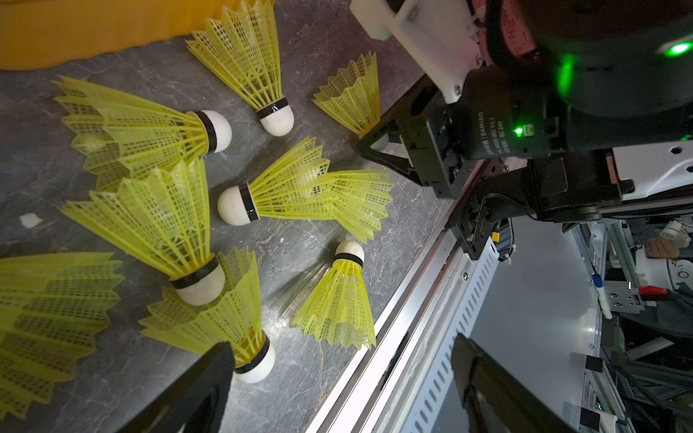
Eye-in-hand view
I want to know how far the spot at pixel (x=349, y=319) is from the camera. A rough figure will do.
16cm.
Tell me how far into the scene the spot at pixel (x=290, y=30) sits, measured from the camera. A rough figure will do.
24cm.
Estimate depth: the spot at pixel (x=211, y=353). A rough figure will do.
8cm.
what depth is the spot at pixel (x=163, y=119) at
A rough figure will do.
13cm.
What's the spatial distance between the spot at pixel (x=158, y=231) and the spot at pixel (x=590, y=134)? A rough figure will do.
22cm.
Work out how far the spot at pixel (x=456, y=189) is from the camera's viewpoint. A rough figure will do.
17cm.
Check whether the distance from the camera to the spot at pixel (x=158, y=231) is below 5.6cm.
No.
